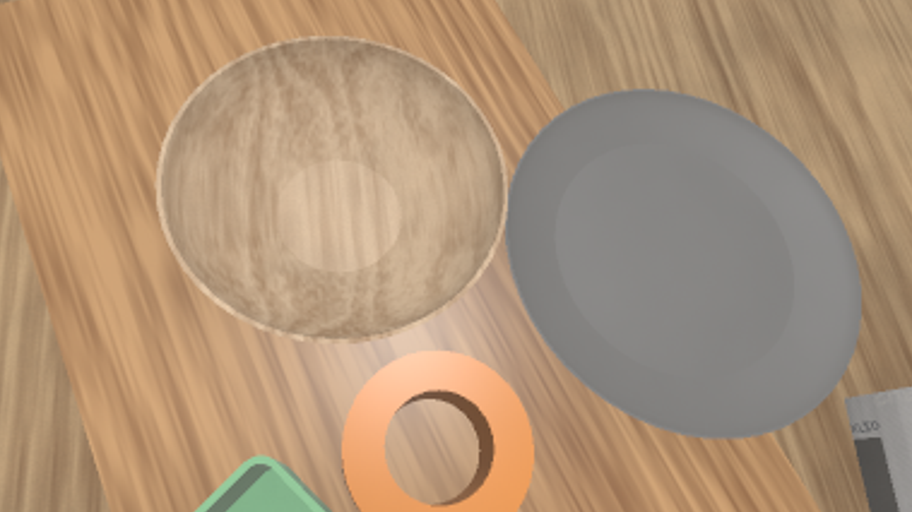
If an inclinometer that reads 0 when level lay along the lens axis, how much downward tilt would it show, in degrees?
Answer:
Roughly 66 degrees
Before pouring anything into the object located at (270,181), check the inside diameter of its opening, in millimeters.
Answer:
Roughly 104 millimeters
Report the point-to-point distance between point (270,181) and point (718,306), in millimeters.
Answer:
Roughly 169 millimeters
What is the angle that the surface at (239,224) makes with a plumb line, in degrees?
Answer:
Roughly 55 degrees
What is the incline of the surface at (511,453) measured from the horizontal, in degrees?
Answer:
Roughly 0 degrees
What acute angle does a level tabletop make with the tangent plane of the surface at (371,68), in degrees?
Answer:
Roughly 53 degrees
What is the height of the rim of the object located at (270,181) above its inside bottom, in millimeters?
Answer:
Roughly 29 millimeters
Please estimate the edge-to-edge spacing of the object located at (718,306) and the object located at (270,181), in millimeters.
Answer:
Roughly 15 millimeters
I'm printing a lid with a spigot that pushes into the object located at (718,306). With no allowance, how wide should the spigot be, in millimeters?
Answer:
Roughly 136 millimeters
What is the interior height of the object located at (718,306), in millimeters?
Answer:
Roughly 7 millimeters
